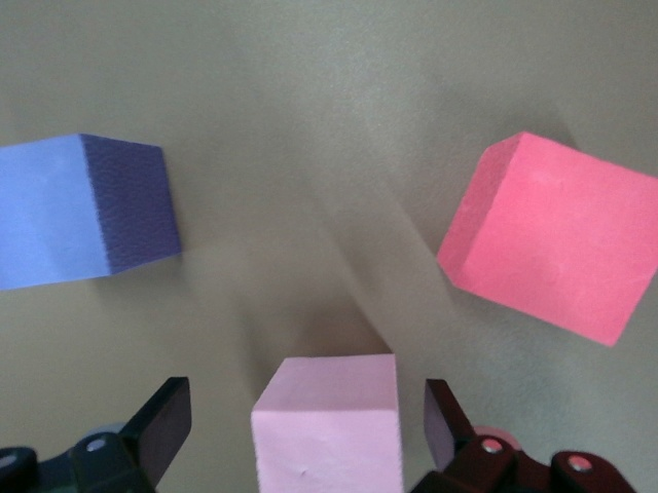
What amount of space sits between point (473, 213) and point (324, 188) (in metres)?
0.078

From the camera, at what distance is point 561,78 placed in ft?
0.609

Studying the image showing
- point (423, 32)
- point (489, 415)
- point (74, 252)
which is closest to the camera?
point (74, 252)

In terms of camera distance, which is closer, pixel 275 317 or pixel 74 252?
pixel 74 252

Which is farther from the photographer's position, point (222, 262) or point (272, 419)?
point (222, 262)

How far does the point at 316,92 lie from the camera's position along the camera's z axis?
7.92 inches

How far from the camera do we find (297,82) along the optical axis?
202 mm

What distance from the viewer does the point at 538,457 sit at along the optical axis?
0.215 metres

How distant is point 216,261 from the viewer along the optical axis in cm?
22.2

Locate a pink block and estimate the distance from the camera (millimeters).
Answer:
(327,420), 164 millimeters

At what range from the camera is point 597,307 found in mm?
143

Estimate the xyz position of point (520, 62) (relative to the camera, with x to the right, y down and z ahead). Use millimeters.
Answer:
(89, -89, 187)

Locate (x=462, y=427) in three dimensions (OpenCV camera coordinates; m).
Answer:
(0.038, 0.052, 0.116)

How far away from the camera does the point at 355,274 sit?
21.3 cm

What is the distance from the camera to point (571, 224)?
14.0 cm

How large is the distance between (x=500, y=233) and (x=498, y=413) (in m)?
0.121

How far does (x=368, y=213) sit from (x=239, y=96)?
0.298 feet

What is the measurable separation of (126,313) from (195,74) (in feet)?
0.465
